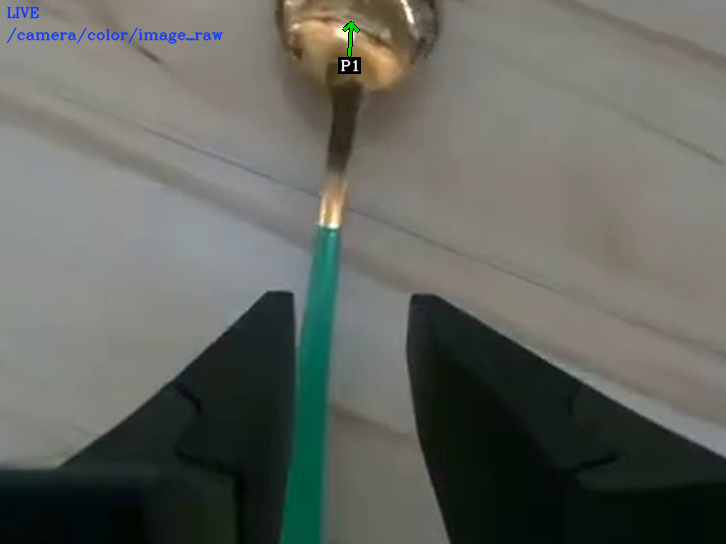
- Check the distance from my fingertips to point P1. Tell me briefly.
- My estimate: 6.0 centimeters.
